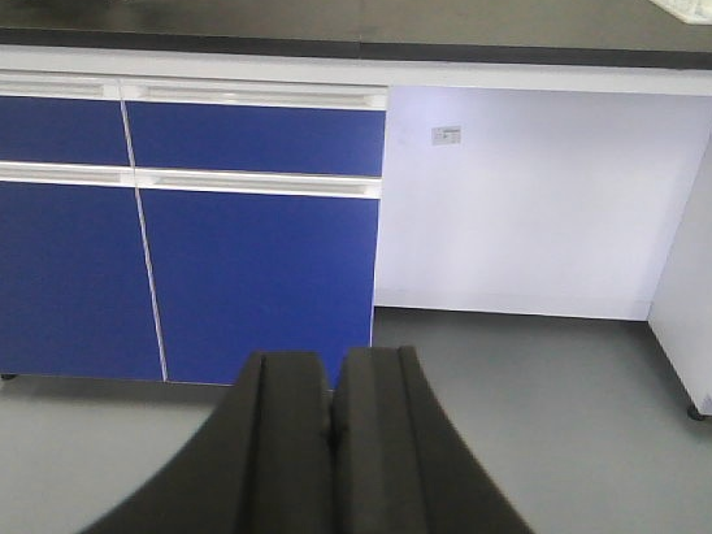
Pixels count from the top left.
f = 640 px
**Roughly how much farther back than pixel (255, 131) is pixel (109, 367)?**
0.3 metres

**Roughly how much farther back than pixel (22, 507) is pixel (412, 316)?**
0.4 metres

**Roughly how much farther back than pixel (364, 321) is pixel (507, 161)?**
0.2 metres

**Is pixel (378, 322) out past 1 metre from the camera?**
yes

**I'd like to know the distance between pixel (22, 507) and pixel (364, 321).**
0.7 metres

